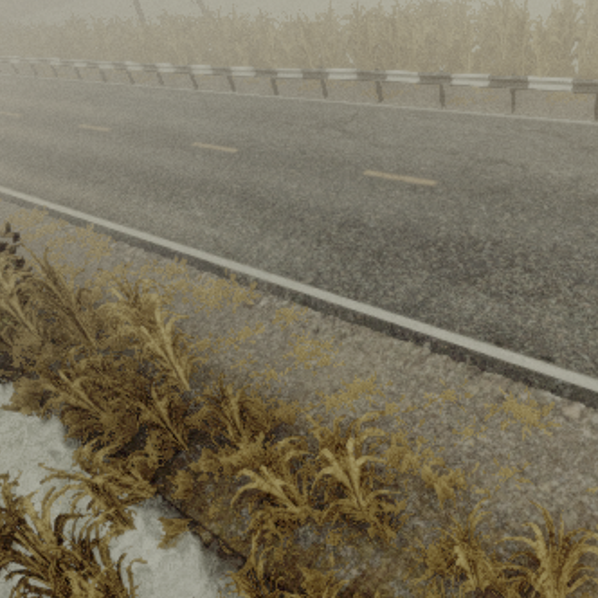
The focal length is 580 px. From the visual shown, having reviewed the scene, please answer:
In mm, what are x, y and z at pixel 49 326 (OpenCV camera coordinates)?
(-3831, 434, 9528)

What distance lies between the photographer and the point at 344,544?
618 cm

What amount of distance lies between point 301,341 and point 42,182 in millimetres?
11053

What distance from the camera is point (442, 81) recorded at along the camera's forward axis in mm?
14147

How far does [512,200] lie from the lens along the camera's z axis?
1004cm

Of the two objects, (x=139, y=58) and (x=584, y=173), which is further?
(x=139, y=58)

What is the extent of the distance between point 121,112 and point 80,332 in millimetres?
12409

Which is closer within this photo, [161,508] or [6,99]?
[161,508]

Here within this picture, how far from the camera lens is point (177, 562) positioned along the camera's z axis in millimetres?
6984

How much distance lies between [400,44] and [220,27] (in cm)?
891

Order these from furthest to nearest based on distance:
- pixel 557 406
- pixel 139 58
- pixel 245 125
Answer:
pixel 139 58
pixel 245 125
pixel 557 406

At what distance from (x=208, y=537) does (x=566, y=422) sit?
4.46 meters

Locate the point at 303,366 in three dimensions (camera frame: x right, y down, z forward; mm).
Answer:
(107, 988, 8499)

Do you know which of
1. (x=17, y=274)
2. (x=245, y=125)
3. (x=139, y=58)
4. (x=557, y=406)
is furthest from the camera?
(x=139, y=58)

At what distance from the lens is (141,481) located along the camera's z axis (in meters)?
7.49

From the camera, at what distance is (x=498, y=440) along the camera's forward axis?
6.62 metres

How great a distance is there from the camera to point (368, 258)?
388 inches

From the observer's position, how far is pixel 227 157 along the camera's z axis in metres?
14.8

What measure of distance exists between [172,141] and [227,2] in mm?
26372

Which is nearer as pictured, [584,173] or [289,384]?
[289,384]

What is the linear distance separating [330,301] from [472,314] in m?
2.32

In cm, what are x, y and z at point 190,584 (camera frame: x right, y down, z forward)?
(-120, 324, 673)

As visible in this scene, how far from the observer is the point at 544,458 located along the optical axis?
627 cm
